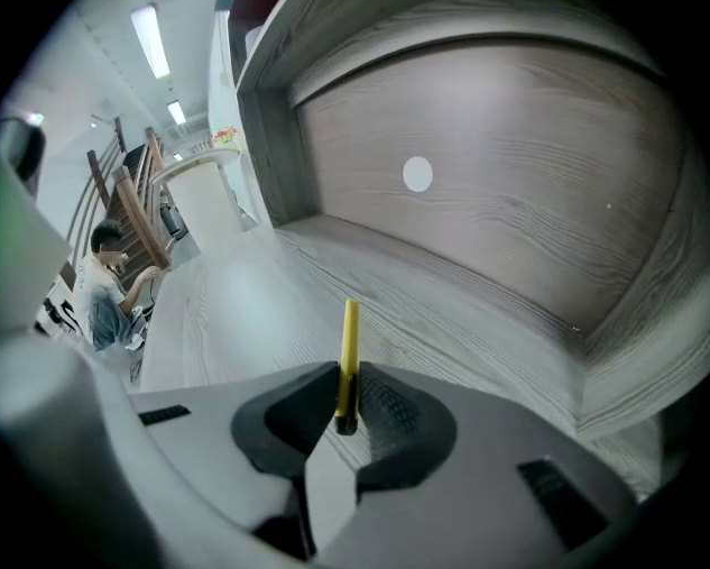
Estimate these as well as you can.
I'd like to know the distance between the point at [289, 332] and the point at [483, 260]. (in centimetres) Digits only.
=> 25.7
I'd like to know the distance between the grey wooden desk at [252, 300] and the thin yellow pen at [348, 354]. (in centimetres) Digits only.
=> 16.8
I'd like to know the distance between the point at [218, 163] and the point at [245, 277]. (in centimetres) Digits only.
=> 108.0
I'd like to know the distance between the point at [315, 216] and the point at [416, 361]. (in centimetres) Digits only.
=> 41.6
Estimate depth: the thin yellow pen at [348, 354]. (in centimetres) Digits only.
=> 11.5
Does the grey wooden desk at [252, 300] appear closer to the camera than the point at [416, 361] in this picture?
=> No.
